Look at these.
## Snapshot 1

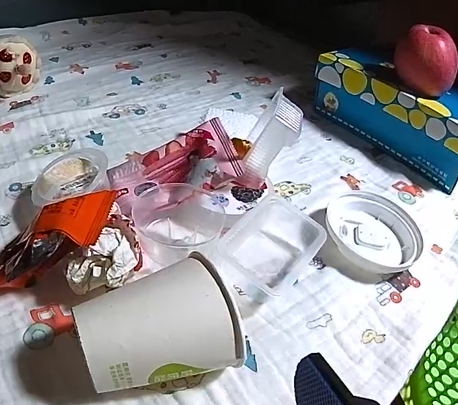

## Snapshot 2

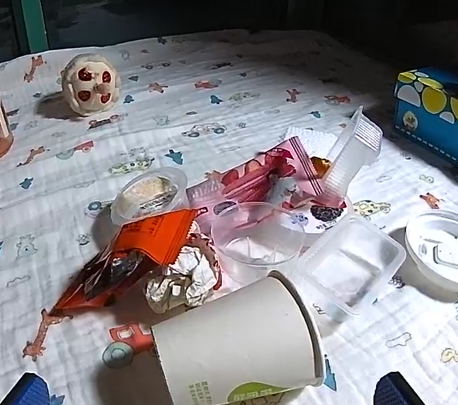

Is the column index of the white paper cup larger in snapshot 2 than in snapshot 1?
yes
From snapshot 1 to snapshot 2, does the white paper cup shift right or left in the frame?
right
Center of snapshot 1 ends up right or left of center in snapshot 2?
right
